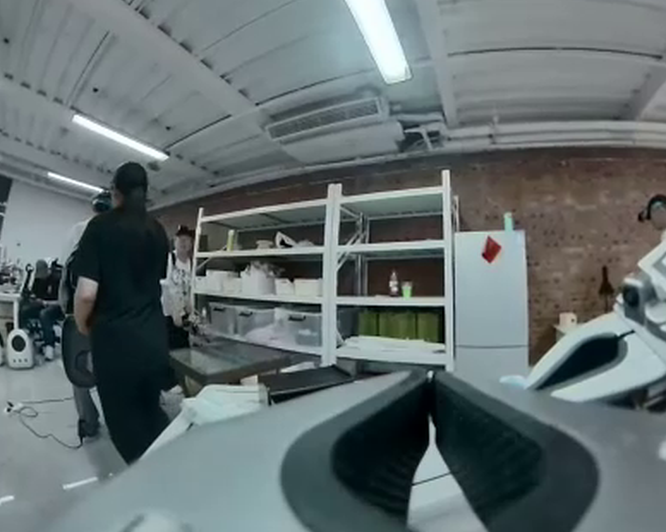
camera to the point at (510, 275) distance pls
No need to be exact. Tell me briefly.
152 cm or so.
Please tell me the depth of the point at (558, 50) as seen from the camera. No need to be exact. Answer in a sentence.
It's 104 cm away.
In terms of distance to the camera, which is greater: the point at (538, 122) or the point at (460, 191)? Tell me briefly.
The point at (460, 191), by depth.
